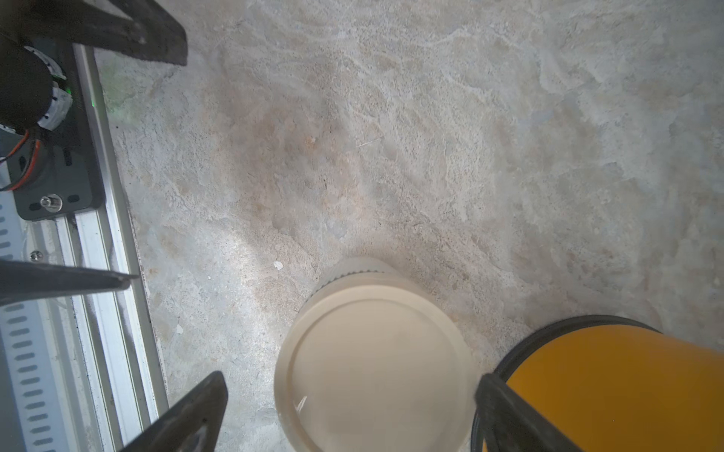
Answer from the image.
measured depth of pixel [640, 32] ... 24.9 cm
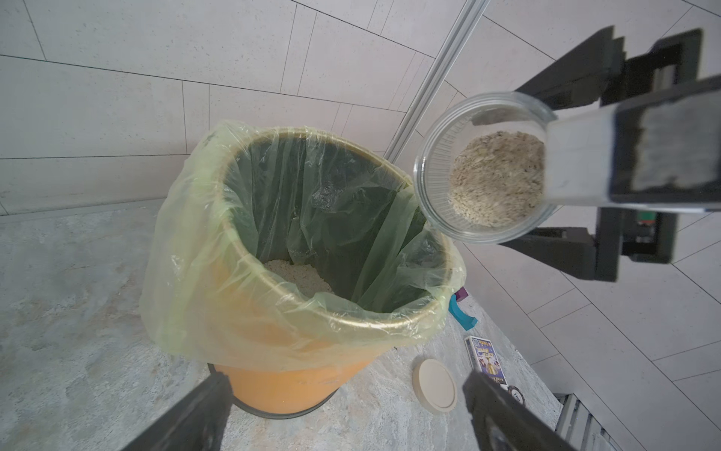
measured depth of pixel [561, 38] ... 48.5 cm
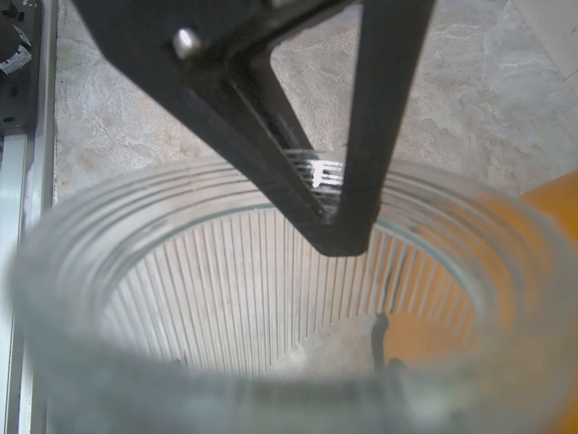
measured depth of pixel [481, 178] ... 32.5 cm
